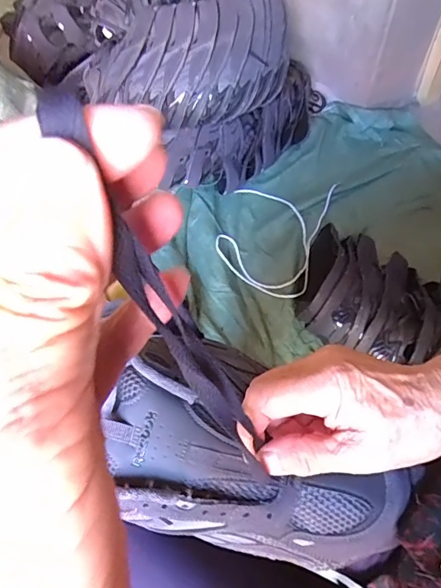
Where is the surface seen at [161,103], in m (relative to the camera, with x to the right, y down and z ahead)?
(-0.109, -0.351, 0.837)

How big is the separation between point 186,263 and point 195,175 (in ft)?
0.622

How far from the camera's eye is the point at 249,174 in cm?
104.1

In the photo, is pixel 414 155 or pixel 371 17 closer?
pixel 371 17

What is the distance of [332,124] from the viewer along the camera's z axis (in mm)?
1156

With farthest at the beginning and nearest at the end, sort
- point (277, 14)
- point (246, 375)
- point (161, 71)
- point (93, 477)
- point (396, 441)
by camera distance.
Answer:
point (277, 14)
point (161, 71)
point (246, 375)
point (396, 441)
point (93, 477)

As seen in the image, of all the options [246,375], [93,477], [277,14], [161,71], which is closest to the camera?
[93,477]

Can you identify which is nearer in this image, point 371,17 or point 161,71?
point 161,71

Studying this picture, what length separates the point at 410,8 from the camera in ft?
3.126

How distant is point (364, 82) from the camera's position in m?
1.088

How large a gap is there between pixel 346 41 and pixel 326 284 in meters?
0.612

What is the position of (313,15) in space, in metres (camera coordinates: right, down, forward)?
(0.217, -0.645, 1.052)

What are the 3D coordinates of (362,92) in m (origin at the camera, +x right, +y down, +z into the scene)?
(0.360, -0.510, 1.147)

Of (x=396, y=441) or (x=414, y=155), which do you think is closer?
(x=396, y=441)

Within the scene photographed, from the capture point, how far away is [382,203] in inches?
41.30

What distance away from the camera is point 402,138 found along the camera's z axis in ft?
3.660

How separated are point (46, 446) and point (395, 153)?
1179 millimetres

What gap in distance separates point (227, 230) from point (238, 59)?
332 mm

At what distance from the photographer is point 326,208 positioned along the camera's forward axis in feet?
3.379

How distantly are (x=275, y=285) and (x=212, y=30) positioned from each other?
0.478 meters

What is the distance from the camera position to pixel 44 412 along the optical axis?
0.078 m

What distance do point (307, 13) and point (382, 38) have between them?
0.194 m

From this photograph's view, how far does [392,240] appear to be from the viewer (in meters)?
1.021
